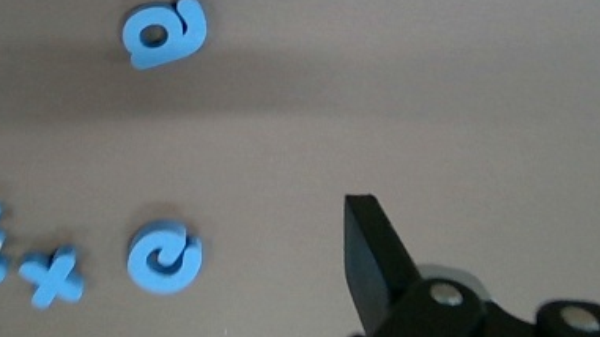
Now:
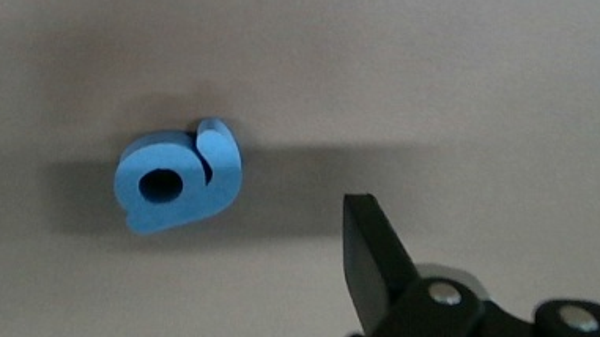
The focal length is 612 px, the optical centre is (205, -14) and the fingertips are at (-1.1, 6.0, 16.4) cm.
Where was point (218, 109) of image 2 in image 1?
out of view
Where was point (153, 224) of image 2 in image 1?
[149, 62]
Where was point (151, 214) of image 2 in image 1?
[149, 55]
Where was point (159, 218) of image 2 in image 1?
[153, 58]
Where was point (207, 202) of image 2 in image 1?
[183, 47]
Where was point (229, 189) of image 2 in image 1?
[198, 37]
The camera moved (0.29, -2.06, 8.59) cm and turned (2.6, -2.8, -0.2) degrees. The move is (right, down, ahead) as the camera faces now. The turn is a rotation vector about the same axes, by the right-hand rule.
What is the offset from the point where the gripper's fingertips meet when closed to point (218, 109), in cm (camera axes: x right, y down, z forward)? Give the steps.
Same point in image 1: out of view, so can't triangulate
Estimated depth ~ 15.9 cm
Right of the camera = (x - centre x) * depth / focal length = (218 - 205) * 15.9 / 612 = 0.3 cm
Down from the camera = (y - centre y) * depth / focal length = (109 - (-14)) * 15.9 / 612 = 3.2 cm
From the fingertips = (right, down, depth) - fingertips = (0.3, 3.2, 15.9) - (-1.1, 6.0, 16.4) = (1.4, -2.8, -0.5) cm
Between the fingers? no
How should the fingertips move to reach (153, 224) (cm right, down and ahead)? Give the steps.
Same point in image 1: (149, 62)
Lens distortion: small
Without the rotation = (149, 62) rotated by (-2.6, 2.8, 0.2) degrees = (178, 90)
Disparity in y = 90 - 224 = -134 px
Pixels from centre = 90 - (-14) = 104 px
Depth = (focal length * move down - pixels from centre * move ahead) / disparity = (612 * (-2.06) - 104 * 8.59) / (-134) = (-1260.72 - 893.36) / (-134) = -2154.08 / (-134) = 16.1 cm
Right of the camera = (x - centre x) * depth / focal length = (153 - 205) * 16.1 / 612 = -1.4 cm
Down from the camera = (y - centre y) * depth / focal length = (224 - (-14)) * 16.1 / 612 = 6.3 cm
From the fingertips = (right, down, depth) - fingertips = (-1.4, 6.3, 16.1) - (-1.1, 6.0, 16.4) = (-0.3, 0.3, -0.3) cm
Between the fingers? yes
